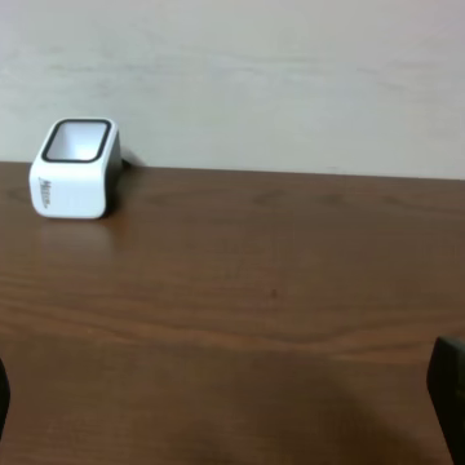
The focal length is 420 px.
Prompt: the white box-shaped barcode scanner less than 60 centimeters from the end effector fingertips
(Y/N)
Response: Y.

